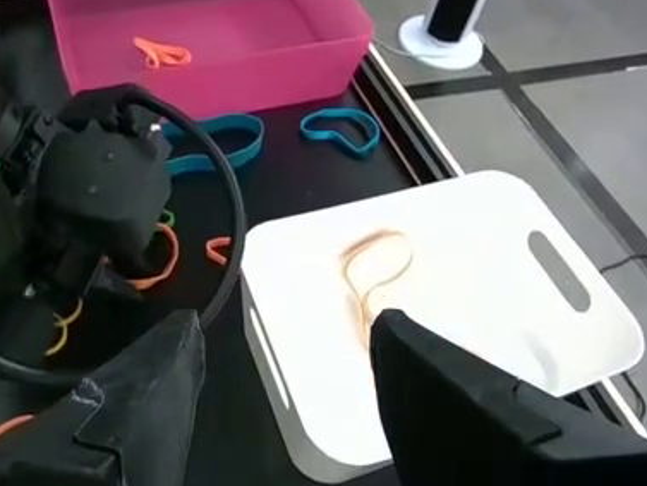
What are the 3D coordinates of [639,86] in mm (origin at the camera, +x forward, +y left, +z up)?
(2126, -1095, 549)

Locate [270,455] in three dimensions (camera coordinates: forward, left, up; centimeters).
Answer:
(32.3, 3.2, -12.4)

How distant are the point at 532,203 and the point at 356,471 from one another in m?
0.196

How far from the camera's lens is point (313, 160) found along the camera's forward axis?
0.465m

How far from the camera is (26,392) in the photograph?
0.312 m

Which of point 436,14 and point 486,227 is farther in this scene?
point 436,14

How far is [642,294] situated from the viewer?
5.165 ft

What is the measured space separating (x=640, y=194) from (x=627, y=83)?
0.542m

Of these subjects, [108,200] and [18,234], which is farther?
[108,200]

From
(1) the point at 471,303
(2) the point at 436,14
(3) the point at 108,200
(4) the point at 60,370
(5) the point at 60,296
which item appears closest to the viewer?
(3) the point at 108,200

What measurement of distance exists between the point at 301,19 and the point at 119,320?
368 millimetres

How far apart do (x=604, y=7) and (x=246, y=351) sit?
2570 mm

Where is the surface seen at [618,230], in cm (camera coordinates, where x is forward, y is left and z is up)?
(169.3, -81.8, 3.4)

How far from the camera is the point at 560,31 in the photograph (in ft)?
7.397

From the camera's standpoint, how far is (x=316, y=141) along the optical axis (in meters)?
0.478

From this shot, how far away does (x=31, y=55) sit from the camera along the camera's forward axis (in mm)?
480

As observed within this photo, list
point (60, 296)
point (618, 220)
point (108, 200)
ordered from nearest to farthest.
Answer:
point (108, 200)
point (60, 296)
point (618, 220)

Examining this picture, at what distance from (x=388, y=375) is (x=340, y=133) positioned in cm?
40.7

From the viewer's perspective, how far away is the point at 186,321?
0.093 m

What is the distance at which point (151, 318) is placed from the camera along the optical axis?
35.6 centimetres

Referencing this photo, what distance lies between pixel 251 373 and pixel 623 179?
1.770 meters

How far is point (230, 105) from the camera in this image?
1.519ft

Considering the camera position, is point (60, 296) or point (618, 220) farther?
point (618, 220)
